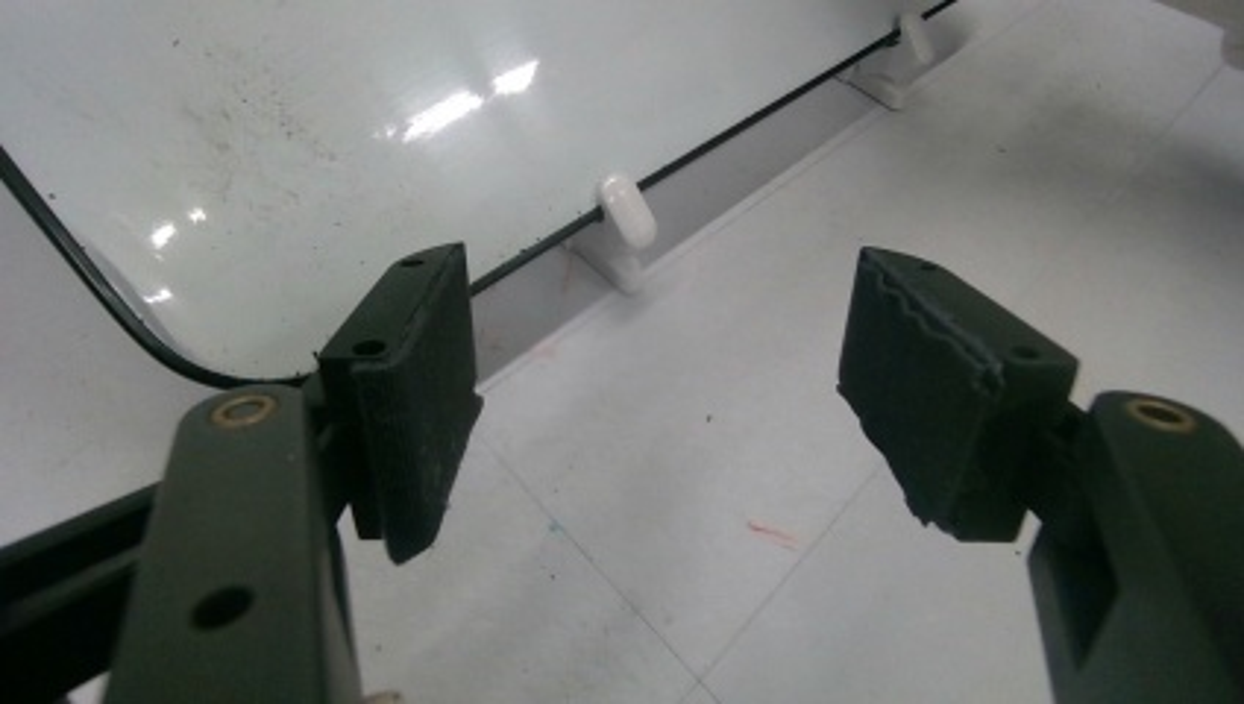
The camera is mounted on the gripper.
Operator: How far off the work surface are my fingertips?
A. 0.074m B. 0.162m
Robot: A. 0.074m
